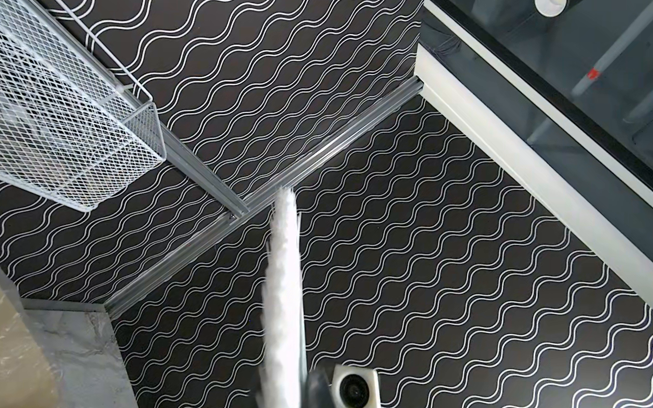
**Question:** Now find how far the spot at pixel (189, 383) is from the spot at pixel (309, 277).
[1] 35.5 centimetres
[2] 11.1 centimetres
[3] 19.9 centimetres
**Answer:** 1

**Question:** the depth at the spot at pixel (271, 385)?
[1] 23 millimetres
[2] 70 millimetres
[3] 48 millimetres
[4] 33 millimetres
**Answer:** 2

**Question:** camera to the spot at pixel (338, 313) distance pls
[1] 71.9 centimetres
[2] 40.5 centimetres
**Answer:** 1

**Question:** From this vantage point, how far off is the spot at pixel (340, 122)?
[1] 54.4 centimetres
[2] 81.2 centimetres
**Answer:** 2

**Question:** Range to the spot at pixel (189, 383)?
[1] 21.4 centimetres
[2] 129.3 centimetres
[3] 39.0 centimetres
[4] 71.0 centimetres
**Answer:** 4

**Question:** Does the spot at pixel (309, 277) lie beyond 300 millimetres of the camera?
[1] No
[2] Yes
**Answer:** 2

